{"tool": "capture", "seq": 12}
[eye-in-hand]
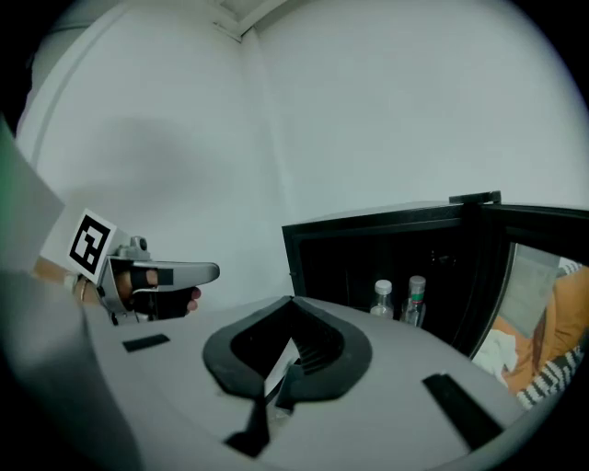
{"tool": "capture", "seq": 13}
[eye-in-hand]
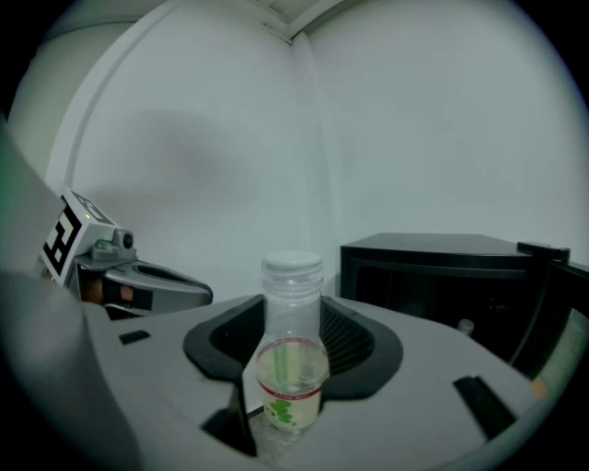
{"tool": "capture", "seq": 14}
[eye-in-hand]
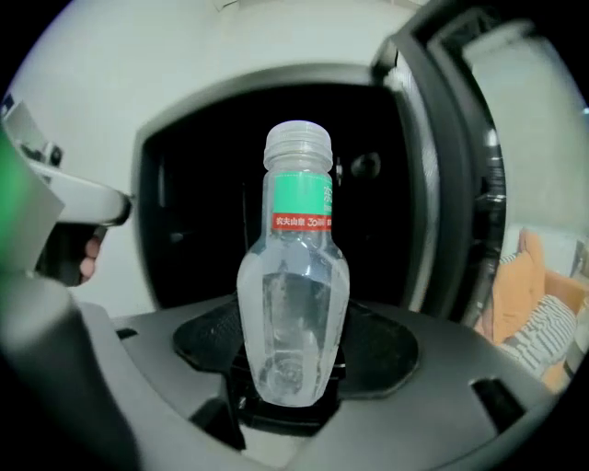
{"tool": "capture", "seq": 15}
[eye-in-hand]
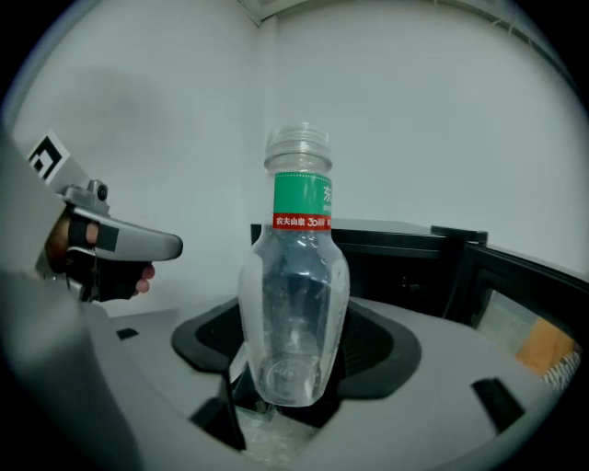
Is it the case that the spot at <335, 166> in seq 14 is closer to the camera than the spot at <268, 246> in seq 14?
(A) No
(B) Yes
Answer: A
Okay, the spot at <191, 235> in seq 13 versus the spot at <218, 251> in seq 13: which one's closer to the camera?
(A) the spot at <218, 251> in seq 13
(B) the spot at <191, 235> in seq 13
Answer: B
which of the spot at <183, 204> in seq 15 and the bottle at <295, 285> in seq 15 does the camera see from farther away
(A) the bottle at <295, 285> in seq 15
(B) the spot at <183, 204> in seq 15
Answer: B
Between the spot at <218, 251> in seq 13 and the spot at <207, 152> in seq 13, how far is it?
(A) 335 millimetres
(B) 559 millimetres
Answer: A
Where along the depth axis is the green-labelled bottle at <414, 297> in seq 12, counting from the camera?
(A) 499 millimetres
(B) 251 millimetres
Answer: B
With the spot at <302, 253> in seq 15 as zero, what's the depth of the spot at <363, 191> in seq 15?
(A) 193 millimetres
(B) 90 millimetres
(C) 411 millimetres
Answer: C
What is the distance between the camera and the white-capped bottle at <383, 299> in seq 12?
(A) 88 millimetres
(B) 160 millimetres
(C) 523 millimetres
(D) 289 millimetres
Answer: D
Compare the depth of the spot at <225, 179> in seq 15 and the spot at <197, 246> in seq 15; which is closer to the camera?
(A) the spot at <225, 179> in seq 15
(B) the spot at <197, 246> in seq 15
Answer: B
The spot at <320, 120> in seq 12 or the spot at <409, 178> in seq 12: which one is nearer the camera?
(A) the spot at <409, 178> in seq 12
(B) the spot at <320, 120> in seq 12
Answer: A
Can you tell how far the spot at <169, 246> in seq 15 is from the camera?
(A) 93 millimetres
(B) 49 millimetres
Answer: A
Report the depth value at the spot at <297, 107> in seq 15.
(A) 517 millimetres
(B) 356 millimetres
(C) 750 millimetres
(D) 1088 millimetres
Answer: A
